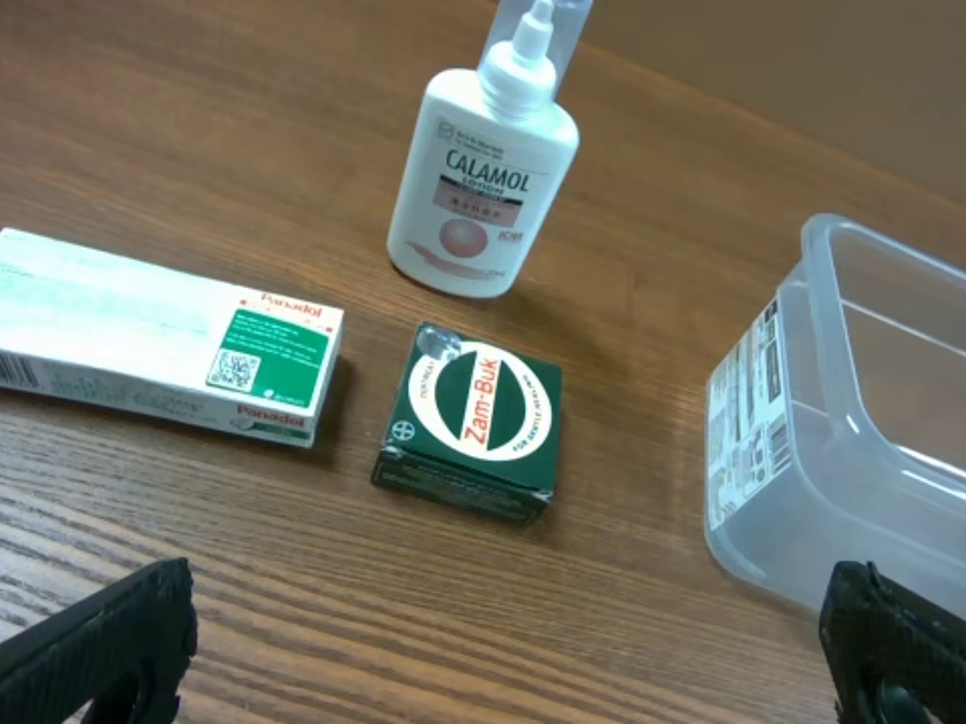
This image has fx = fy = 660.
Input: For the next grasp on the container at pixel (924,411), shift left or shift right?
Output: Right.
Input: Where is the Calamol bottle relative to my fingertips, in my own frame?
Output: Left by 0.6 centimeters / up by 4.1 centimeters / forward by 18.5 centimeters.
Input: how much further forward from the jaw tips to the white-and-green carton at pixel (71,322)
Output: About 12.1 centimeters.
